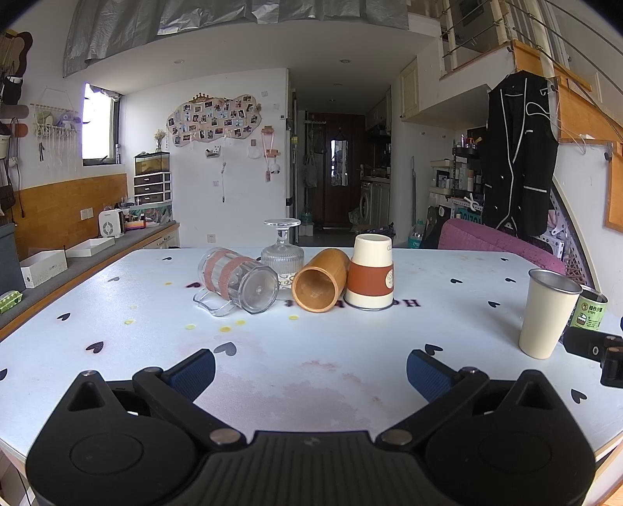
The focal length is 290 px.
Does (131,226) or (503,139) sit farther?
(131,226)

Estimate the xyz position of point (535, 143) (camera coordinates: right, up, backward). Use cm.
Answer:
(78.7, 49.2, -69.8)

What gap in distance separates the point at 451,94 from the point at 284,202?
5.548ft

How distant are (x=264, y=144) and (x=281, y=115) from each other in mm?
307

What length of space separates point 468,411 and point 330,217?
15.050ft

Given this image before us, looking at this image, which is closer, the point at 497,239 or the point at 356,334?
the point at 356,334

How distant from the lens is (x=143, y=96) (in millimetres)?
2073

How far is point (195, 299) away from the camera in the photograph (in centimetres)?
42.8

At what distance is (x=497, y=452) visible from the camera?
47 millimetres

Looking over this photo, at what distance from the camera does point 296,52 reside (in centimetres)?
173.6

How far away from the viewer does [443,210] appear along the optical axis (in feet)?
5.86

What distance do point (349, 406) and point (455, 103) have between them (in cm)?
182.7

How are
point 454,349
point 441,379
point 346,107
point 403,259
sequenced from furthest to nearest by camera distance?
point 346,107
point 403,259
point 454,349
point 441,379

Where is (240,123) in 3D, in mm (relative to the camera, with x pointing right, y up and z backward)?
(-626, 1428, -2265)

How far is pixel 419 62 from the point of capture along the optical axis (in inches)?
61.69

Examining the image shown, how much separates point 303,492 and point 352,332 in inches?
13.21

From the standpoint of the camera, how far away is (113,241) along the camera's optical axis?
172.4cm

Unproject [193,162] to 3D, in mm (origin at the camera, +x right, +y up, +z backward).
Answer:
(-1083, 1122, -2368)

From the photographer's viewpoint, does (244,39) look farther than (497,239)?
Yes

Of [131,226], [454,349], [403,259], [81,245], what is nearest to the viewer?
[454,349]

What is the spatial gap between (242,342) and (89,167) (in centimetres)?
253.5

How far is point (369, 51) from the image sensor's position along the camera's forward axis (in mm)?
1654

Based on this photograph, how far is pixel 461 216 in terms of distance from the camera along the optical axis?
1.44 m
